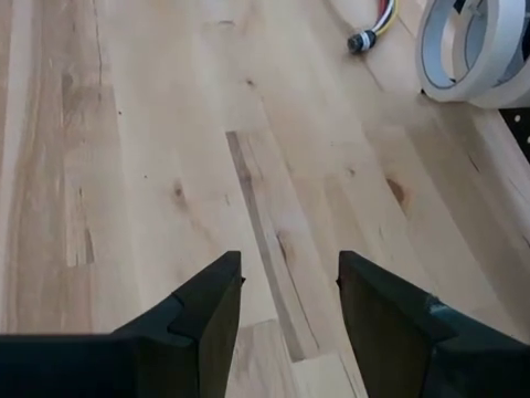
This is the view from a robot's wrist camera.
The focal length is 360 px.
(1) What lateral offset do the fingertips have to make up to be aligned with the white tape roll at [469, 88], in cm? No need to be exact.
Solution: 16 right
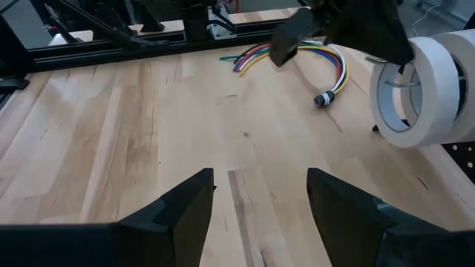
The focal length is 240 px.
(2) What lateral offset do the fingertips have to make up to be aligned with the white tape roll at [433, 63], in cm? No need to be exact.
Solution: 16 right
